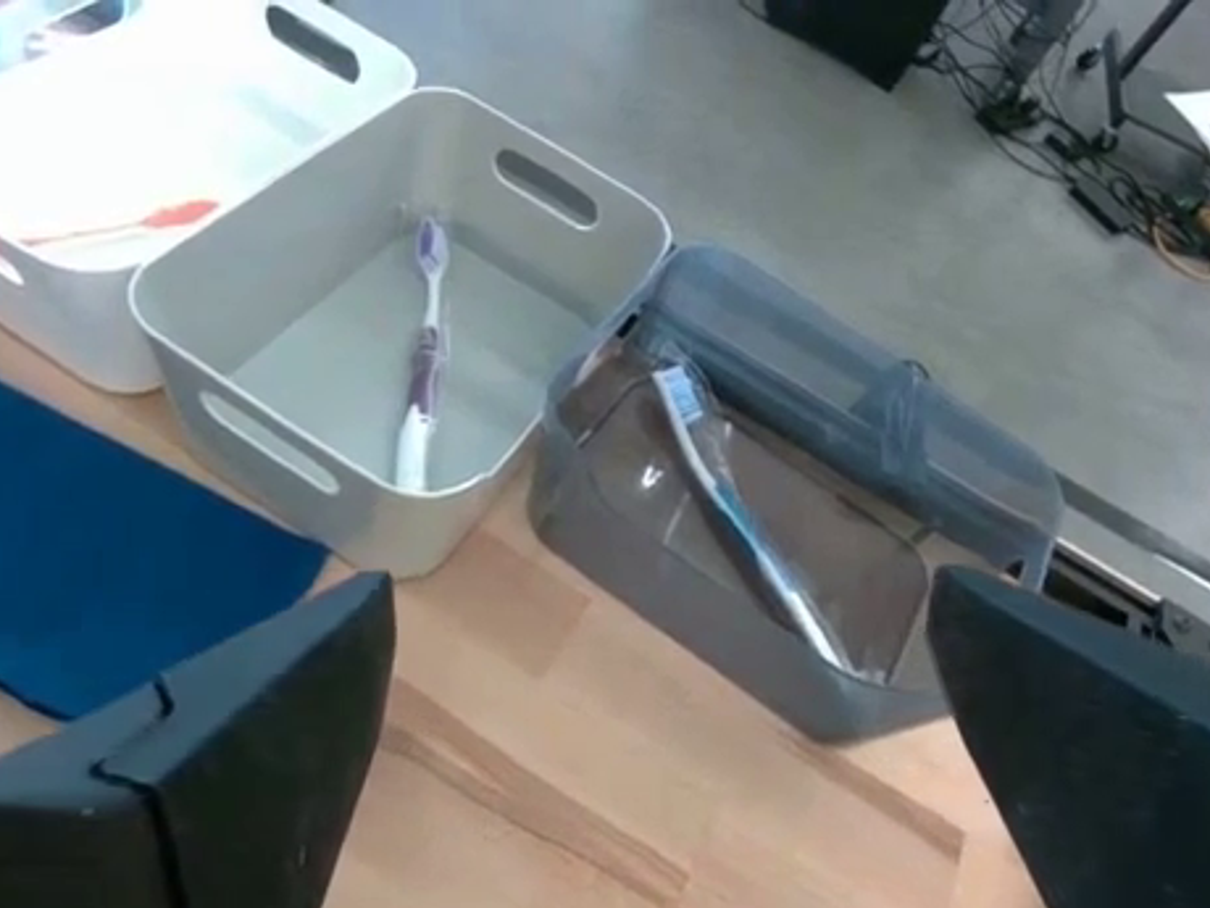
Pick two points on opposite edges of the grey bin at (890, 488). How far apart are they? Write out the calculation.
Real span ≈ 15.9 cm
Edges: (682, 641), (890, 354)
Span in the image = √((890 - 682)² + (641 - 354)²) = 354 px
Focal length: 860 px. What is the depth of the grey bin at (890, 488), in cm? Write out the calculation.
Distance from the camera = focal length × real span / span in the image = 860 × 15.9 / 354 = 38.6 cm
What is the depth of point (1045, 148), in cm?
264.1
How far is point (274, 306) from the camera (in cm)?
37.3
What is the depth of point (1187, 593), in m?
1.742
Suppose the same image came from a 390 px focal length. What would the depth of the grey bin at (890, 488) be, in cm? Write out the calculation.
Distance from the camera = focal length × real span / span in the image = 390 × 15.9 / 354 = 17.5 cm
